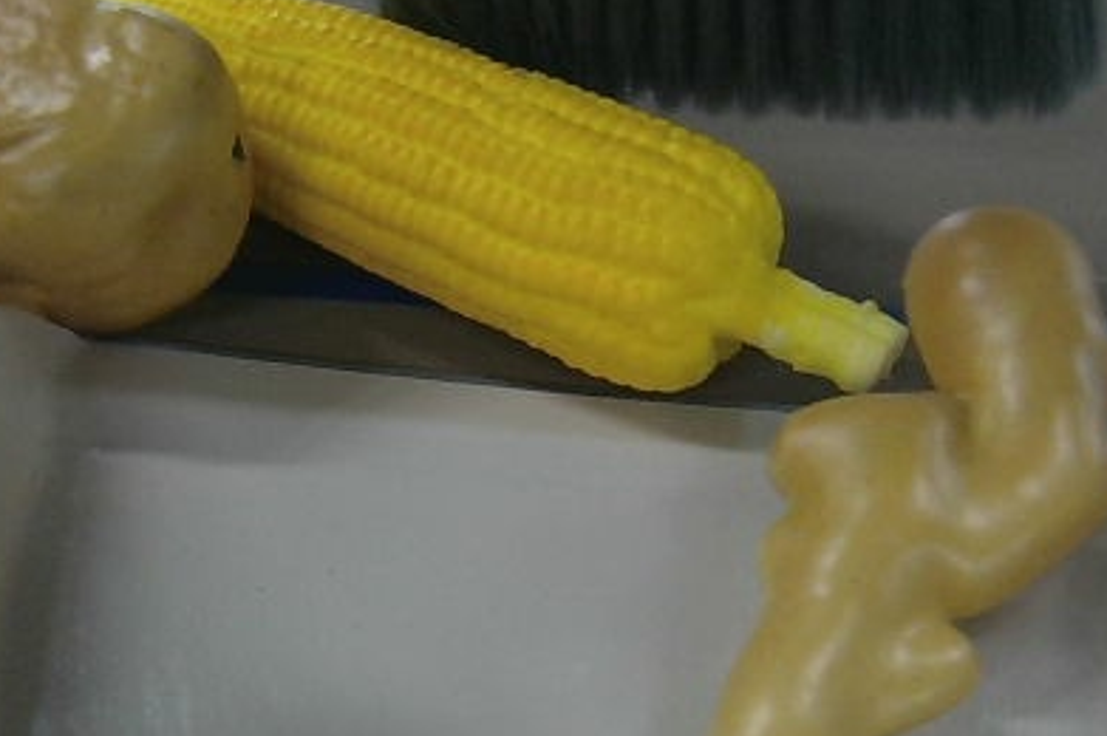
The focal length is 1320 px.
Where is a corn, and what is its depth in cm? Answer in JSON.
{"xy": [545, 210], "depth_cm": 24.2}
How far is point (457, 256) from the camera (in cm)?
25.1
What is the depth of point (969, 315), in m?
0.239
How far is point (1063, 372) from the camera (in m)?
0.231
